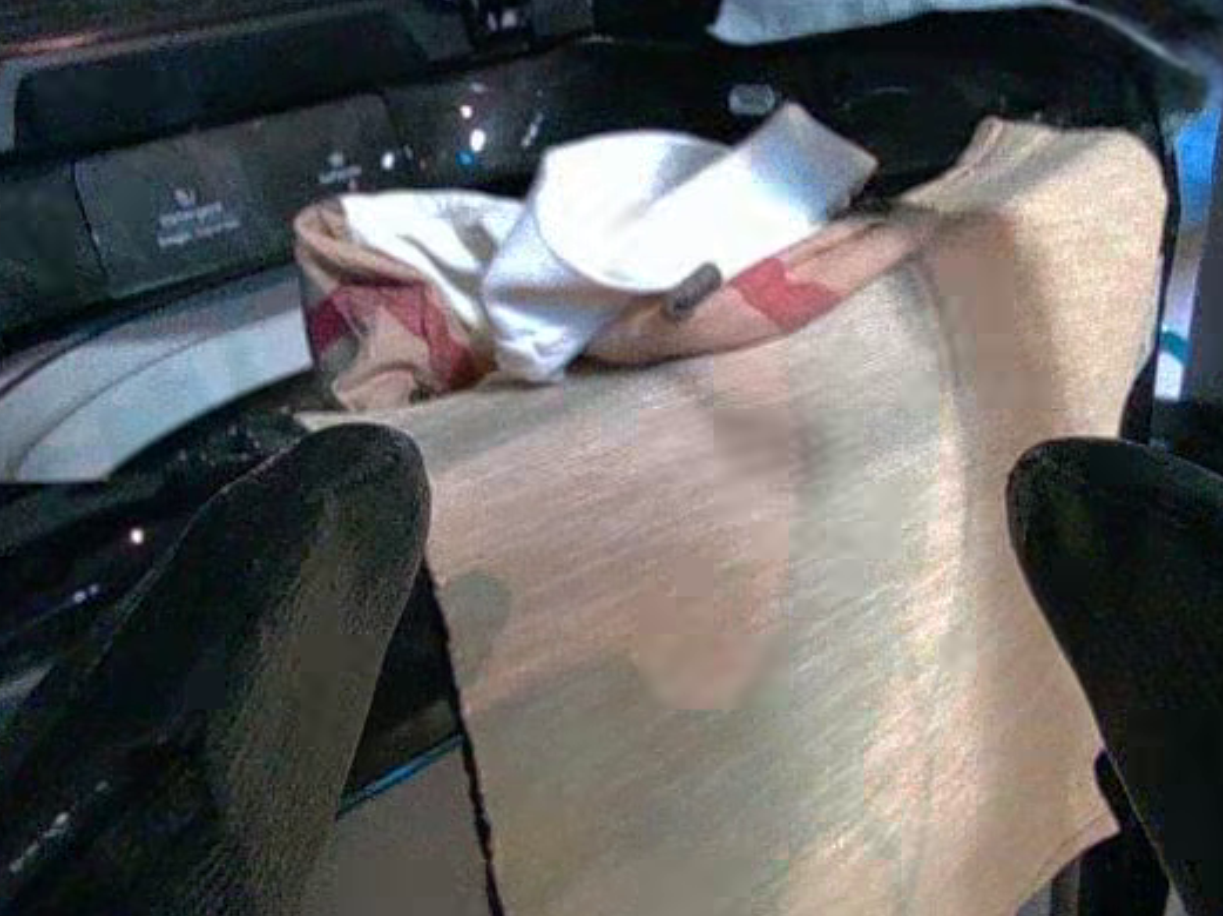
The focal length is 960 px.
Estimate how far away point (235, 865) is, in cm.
6.3
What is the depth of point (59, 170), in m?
0.50
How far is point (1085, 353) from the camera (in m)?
0.36
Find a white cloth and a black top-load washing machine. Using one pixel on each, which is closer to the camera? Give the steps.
White cloth: at (625, 212), depth ≈ 26.2 cm
Black top-load washing machine: at (177, 29), depth ≈ 52.0 cm
Depths: 26.2 < 52.0
Closer to the camera: white cloth
